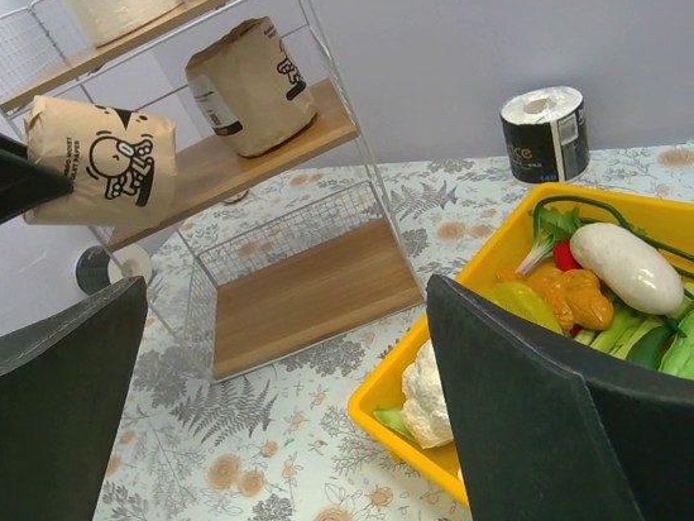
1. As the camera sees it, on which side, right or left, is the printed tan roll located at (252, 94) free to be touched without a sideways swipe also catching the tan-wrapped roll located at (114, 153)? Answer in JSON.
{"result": "right"}
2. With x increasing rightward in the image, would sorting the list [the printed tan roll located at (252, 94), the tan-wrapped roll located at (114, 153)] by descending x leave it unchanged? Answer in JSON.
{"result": "yes"}
